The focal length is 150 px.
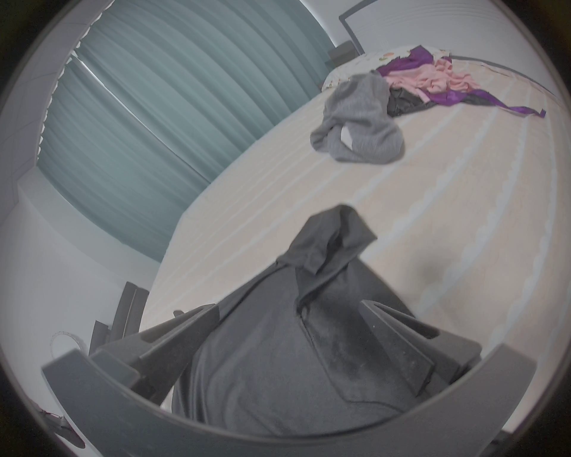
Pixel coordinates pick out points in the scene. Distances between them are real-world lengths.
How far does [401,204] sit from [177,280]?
0.642 metres

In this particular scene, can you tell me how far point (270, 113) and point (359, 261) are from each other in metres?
1.417

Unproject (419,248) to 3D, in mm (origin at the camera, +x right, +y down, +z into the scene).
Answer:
(137, 20, 125)

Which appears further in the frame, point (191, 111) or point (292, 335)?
point (191, 111)

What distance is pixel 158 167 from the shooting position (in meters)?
1.158

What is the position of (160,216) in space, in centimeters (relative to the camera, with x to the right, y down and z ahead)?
(-144.4, -14.5, 148.9)

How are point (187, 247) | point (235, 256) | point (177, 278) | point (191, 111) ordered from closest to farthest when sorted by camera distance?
point (235, 256)
point (177, 278)
point (187, 247)
point (191, 111)

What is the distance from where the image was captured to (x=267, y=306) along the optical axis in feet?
0.642

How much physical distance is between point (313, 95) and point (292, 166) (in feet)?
4.105

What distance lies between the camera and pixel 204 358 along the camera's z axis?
7.83 inches

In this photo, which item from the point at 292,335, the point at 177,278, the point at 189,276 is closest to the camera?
the point at 292,335

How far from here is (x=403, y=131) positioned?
21.9 cm

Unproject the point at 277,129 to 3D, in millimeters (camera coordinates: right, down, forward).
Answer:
(-48, -602, 836)

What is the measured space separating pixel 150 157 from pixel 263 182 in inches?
57.34

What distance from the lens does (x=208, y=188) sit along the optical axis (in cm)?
105.4

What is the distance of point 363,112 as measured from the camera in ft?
0.609

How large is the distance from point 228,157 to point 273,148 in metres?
0.892

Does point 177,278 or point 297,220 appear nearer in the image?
point 297,220

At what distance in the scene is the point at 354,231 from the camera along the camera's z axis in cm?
17.4

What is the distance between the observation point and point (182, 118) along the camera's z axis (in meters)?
0.970

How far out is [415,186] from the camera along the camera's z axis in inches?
6.21

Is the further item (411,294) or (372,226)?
(372,226)

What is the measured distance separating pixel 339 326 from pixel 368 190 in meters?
0.179
